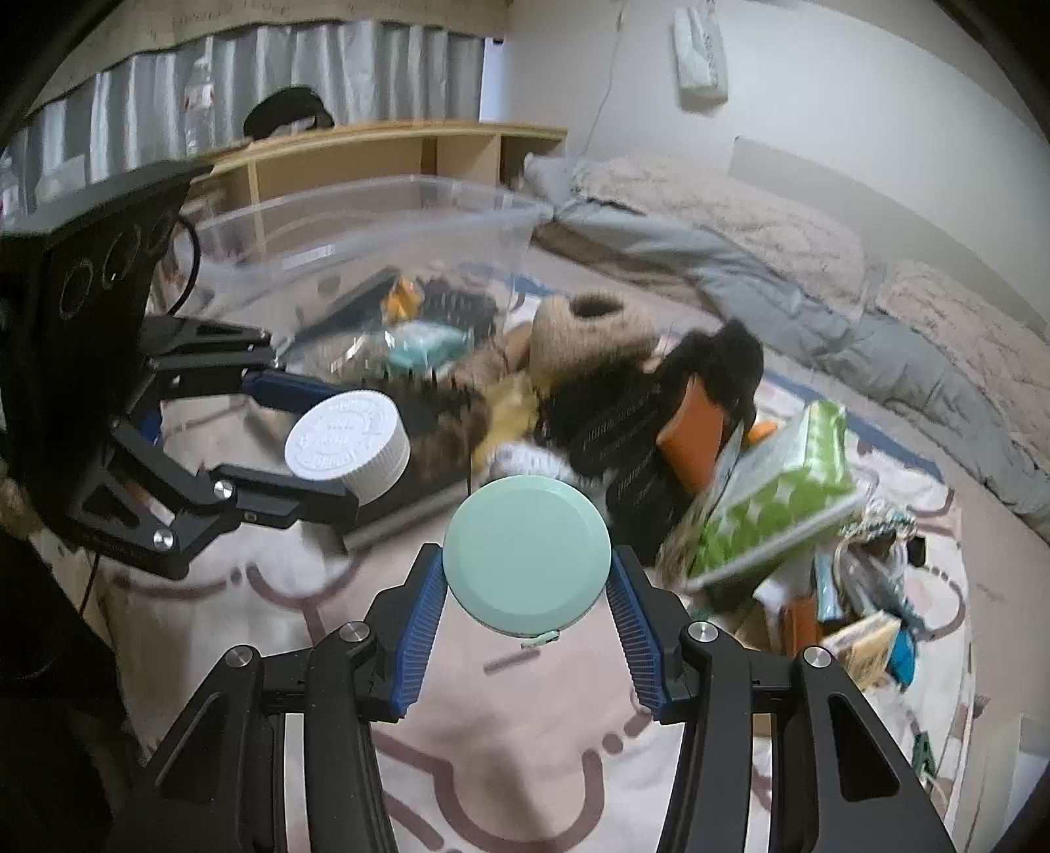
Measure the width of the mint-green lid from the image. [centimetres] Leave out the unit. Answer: 4.7
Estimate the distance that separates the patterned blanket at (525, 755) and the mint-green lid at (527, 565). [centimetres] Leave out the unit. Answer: 15.4
